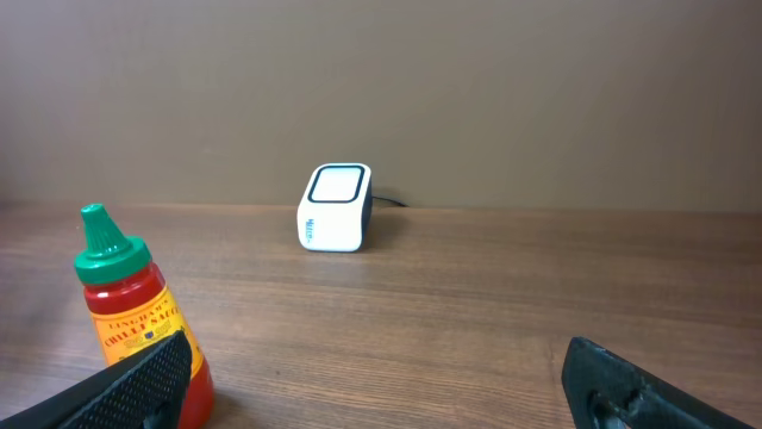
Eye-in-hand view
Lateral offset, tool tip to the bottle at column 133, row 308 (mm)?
152 mm left.
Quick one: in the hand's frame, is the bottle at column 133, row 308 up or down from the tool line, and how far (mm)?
81 mm down.
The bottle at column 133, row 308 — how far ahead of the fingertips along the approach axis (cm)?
11.9 cm.
